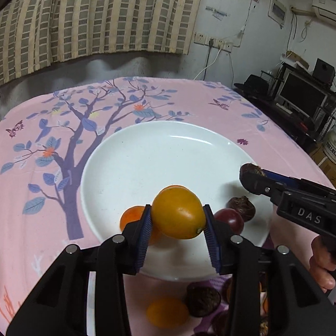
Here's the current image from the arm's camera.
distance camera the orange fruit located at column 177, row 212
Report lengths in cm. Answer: 9.5 cm.
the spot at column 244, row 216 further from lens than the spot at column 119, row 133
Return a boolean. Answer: False
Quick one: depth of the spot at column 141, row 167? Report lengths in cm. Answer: 23.4 cm.
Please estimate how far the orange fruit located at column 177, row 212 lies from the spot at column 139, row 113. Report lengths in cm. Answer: 30.3 cm.
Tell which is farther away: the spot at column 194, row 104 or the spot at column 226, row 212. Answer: The spot at column 194, row 104.
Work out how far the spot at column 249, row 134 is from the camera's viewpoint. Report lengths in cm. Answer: 35.0 cm.
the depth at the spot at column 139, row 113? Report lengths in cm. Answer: 34.7 cm.
